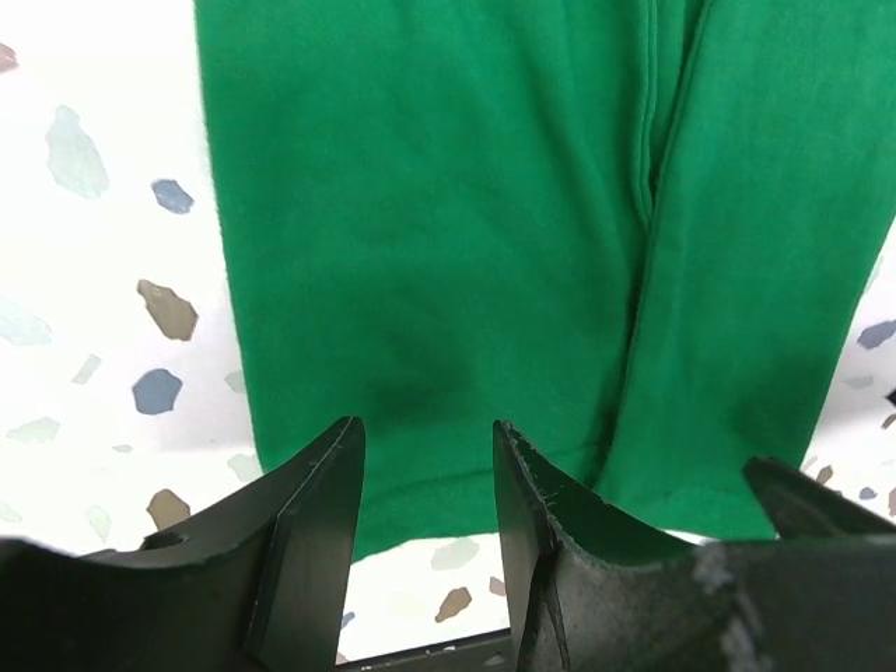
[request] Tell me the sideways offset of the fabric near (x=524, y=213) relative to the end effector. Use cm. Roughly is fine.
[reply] 3 cm right, more or less.
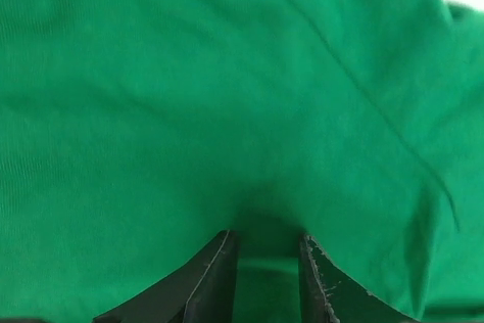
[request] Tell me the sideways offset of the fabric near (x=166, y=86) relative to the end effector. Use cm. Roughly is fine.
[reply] 3 cm left, more or less.
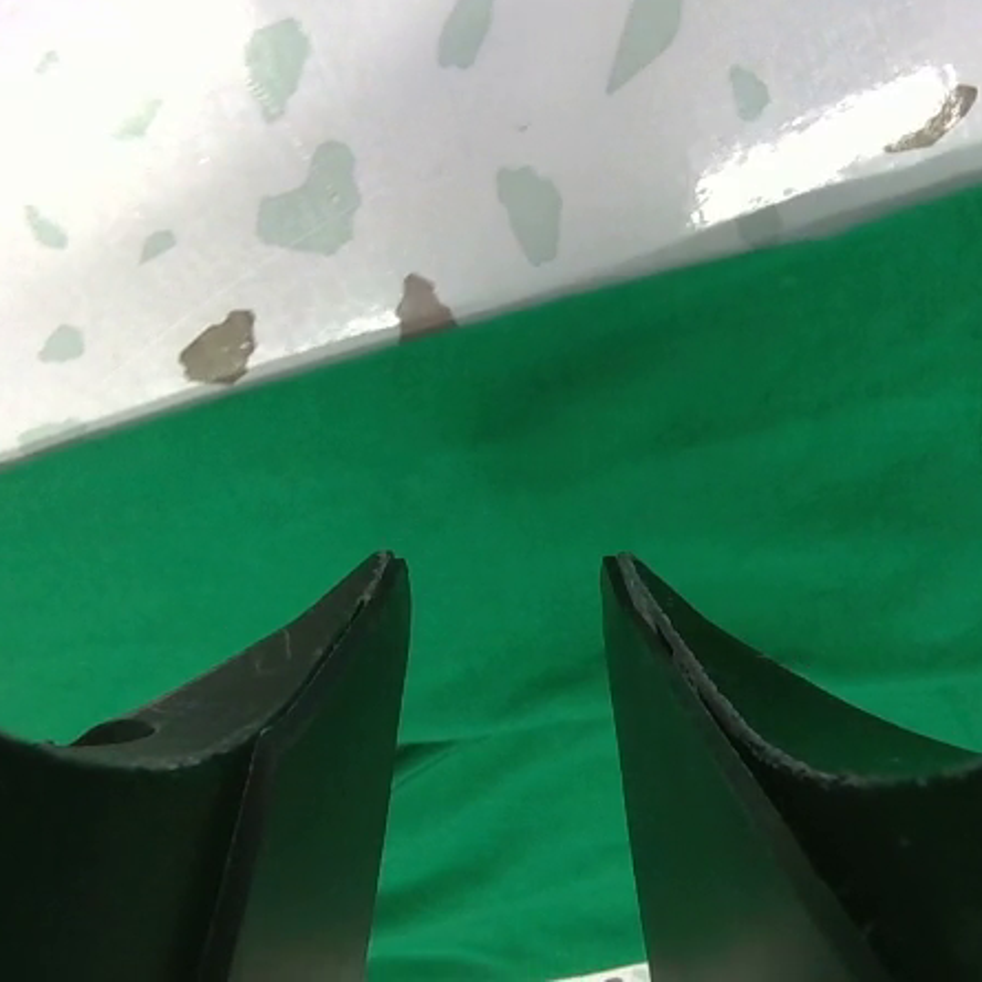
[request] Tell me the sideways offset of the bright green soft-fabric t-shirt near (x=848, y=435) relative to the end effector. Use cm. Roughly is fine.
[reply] 6 cm right, more or less.
